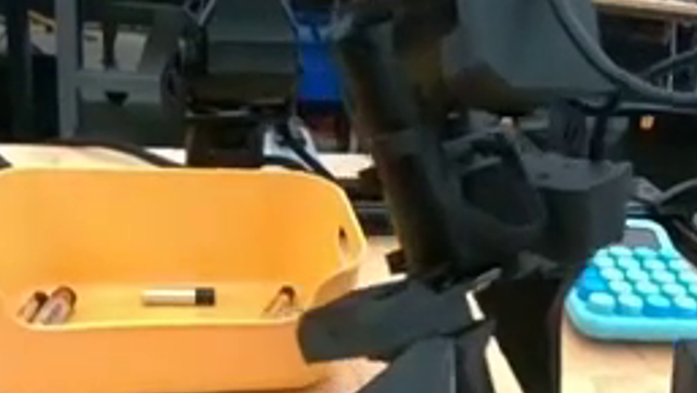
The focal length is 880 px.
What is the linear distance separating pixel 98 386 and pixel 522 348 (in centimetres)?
20.5

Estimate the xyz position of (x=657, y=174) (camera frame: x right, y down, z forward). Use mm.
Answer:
(892, -63, 2427)

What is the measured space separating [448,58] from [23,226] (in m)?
0.298

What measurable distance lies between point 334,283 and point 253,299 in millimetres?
121

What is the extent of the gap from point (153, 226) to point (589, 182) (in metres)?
0.283

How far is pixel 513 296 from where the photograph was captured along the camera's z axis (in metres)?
0.394

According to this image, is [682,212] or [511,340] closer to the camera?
[511,340]

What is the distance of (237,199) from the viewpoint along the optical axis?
54.3 centimetres

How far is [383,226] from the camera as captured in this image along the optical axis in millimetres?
667

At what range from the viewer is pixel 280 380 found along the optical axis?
18.14 inches

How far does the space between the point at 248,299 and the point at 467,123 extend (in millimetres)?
235

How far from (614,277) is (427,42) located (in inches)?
11.48

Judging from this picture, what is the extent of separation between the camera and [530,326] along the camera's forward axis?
0.397m

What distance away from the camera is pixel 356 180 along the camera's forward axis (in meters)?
0.713

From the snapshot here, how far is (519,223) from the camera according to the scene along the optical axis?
36.6cm

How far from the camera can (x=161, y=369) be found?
1.455ft

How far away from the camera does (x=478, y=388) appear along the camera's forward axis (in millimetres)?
381

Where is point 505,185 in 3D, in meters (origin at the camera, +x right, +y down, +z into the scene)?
(0.067, -0.005, 0.363)

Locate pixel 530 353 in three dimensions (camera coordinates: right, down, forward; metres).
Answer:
(0.087, 0.074, 0.405)
